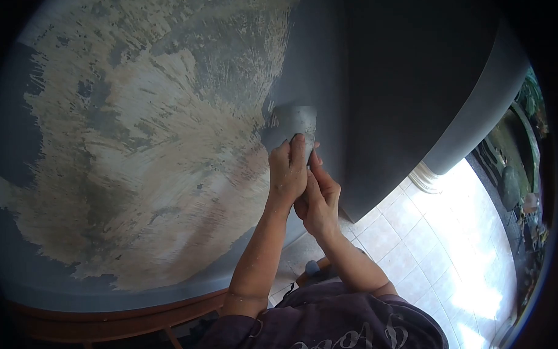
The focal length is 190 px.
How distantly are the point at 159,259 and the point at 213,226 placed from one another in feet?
0.66

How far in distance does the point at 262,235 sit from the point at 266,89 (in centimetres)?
21.3

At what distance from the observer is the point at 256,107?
0.823 ft

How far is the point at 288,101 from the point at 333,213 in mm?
183

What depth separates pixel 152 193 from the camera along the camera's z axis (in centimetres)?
23.4

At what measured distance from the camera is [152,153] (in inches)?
7.62

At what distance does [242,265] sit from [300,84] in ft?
1.01

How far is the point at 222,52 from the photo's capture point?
159 millimetres

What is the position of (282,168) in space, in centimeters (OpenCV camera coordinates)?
(0.5, -0.8, 26.0)

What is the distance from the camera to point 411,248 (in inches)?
47.94

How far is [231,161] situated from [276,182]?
93 millimetres

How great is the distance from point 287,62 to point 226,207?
1.065 ft

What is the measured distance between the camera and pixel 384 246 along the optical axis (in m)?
1.31

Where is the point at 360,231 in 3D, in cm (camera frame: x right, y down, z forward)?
(68.5, 46.5, 140.6)

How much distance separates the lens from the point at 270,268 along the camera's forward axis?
11.39 inches

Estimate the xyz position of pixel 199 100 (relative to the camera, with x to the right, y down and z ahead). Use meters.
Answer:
(-0.089, -0.085, 0.187)

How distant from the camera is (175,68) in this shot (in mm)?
141

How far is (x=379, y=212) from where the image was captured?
1.41 metres
